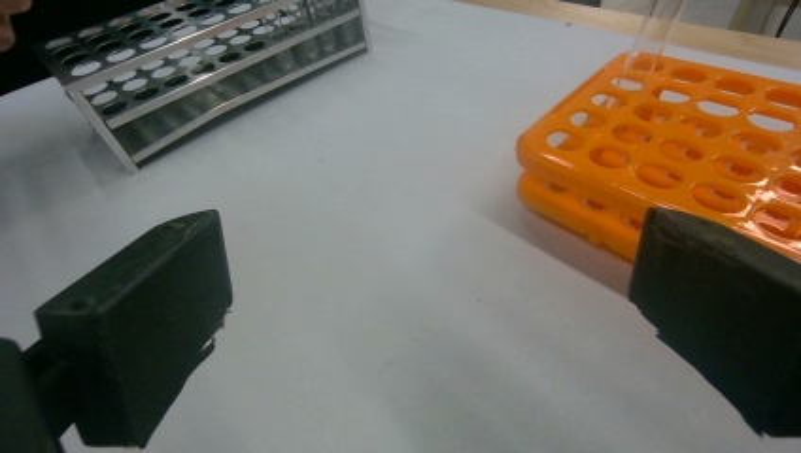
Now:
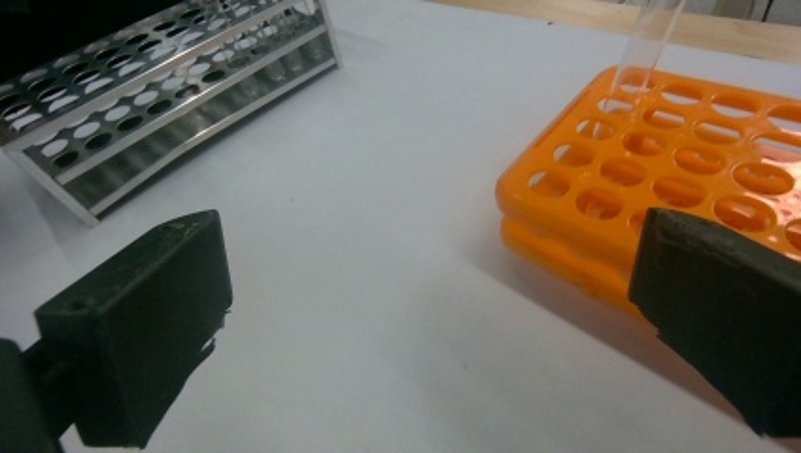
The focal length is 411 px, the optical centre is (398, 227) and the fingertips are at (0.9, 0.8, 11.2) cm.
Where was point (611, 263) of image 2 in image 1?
[619, 212]
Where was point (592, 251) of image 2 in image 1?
[602, 199]
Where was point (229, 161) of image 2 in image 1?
[262, 125]
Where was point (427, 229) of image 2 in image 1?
[448, 186]
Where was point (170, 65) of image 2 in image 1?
[215, 30]
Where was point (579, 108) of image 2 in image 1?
[594, 83]
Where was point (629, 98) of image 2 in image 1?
[639, 77]
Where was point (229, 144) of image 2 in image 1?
[263, 110]
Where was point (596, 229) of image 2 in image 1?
[607, 178]
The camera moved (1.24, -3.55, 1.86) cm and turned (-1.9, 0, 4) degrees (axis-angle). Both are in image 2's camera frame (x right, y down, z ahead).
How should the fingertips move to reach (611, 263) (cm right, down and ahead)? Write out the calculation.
In image 1: (619, 212)
Lens distortion: small
Without the rotation = (619, 212) rotated by (1.9, 0, -4) degrees = (617, 183)
Disparity in y = 183 - 263 = -80 px
Pixels from centre = 183 - 227 = -44 px
Depth = (focal length * move down - pixels from centre * move ahead) / disparity = (411 * (-3.55) - (-44) * 1.86) / (-80) = (-1459.05 - (-81.84)) / (-80) = -1377.21 / (-80) = 17.2 cm
Right of the camera = (x - centre x) * depth / focal length = (611 - 398) * 17.2 / 411 = 8.9 cm
Down from the camera = (y - centre y) * depth / focal length = (263 - 227) * 17.2 / 411 = 1.5 cm
Offset = (right, down, depth) - fingertips = (8.9, 1.5, 17.2) - (0.9, 0.8, 11.2) = (8.0, 0.7, 6.0) cm
Is that point where the fingertips would close? no
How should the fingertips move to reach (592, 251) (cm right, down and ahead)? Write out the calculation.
In image 1: (602, 199)
Lens distortion: small
Without the rotation = (602, 199) rotated by (1.9, 0, -4) degrees = (600, 171)
Disparity in y = 171 - 251 = -80 px
Pixels from centre = 171 - 227 = -56 px
Depth = (focal length * move down - pixels from centre * move ahead) / disparity = (411 * (-3.55) - (-56) * 1.86) / (-80) = (-1459.05 - (-104.16)) / (-80) = -1354.89 / (-80) = 16.9 cm
Right of the camera = (x - centre x) * depth / focal length = (592 - 398) * 16.9 / 411 = 8.0 cm
Down from the camera = (y - centre y) * depth / focal length = (251 - 227) * 16.9 / 411 = 1.0 cm
Offset = (right, down, depth) - fingertips = (8.0, 1.0, 16.9) - (0.9, 0.8, 11.2) = (7.1, 0.2, 5.7) cm
Is that point where the fingertips would close? no
